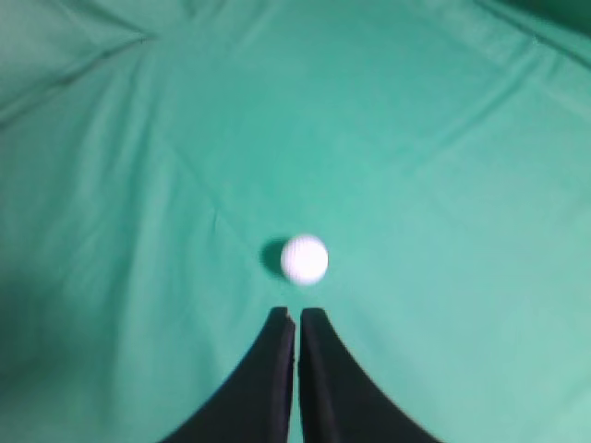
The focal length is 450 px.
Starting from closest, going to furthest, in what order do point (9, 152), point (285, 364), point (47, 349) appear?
point (285, 364), point (47, 349), point (9, 152)

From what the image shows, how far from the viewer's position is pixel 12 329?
1.494 feet

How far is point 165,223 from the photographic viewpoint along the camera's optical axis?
1.539 ft

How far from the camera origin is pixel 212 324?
0.41m

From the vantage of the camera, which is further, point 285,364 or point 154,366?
point 154,366

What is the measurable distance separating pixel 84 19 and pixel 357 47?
30.3 cm

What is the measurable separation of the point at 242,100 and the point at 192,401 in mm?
315

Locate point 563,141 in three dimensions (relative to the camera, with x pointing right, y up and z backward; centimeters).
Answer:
(23.8, 5.6, -40.9)

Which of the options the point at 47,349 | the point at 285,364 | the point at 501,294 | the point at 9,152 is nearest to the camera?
the point at 285,364

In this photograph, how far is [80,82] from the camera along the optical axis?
56.3 centimetres

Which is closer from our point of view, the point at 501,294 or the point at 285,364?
the point at 285,364

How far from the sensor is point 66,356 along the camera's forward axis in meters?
0.43

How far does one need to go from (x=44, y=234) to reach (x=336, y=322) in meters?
0.33

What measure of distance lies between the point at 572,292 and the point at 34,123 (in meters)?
0.61

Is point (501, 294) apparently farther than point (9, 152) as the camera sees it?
No

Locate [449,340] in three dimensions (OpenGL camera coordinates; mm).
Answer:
(121, -108, -363)

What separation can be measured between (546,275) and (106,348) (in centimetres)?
38.9

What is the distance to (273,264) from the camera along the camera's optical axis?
0.43 meters

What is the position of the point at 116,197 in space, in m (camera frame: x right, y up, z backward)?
(-0.196, 0.007, -0.494)

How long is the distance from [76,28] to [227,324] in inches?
14.43

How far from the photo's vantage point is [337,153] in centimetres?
46.0

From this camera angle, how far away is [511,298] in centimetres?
36.4

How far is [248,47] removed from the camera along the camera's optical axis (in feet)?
1.79
